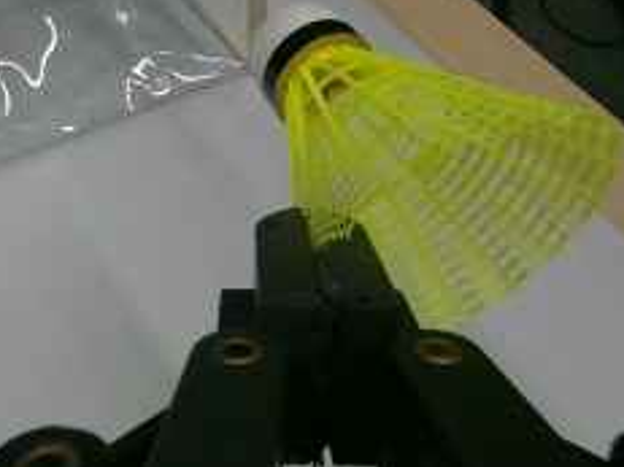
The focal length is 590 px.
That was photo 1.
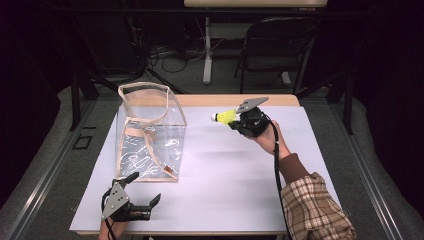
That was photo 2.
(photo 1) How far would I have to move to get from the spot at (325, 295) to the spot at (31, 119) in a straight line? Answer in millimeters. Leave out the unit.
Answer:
258
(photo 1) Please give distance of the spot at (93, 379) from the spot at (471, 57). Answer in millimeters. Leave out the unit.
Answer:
312
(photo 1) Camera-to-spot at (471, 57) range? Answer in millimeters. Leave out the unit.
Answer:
399
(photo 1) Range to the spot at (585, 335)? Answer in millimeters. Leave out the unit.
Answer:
279
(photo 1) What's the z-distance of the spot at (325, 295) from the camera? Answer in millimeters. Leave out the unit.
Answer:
82
